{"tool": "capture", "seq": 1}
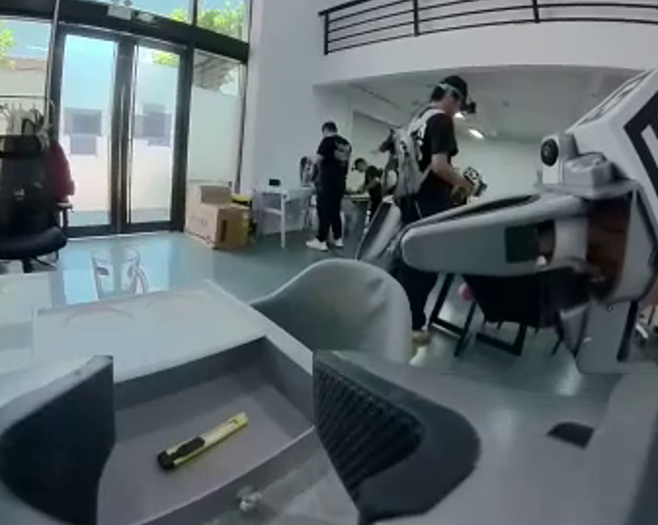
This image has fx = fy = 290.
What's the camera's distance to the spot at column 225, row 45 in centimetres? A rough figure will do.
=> Roughly 310 cm
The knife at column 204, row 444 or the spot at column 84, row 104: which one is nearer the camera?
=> The knife at column 204, row 444
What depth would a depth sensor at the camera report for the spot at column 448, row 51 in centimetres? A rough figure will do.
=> Roughly 321 cm
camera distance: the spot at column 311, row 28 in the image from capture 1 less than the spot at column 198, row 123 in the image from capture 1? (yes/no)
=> No
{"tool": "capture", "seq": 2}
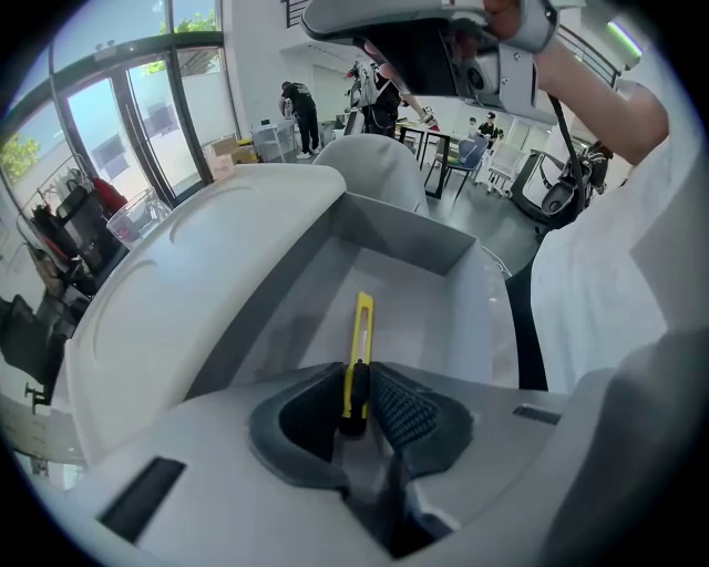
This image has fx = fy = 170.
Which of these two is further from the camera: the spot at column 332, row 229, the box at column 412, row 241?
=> The spot at column 332, row 229
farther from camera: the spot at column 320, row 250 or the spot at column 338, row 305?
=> The spot at column 320, row 250
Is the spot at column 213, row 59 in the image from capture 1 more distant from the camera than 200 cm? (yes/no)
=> Yes
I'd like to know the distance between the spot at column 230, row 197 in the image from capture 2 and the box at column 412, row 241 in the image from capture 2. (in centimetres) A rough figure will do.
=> Roughly 17 cm
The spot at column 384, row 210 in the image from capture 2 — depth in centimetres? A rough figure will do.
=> Roughly 14 cm
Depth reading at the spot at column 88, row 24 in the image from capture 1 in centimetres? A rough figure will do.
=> Roughly 172 cm
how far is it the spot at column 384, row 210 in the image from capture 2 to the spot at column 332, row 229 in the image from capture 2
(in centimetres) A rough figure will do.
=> Roughly 6 cm
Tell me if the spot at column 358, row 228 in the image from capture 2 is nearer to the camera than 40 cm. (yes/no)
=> Yes
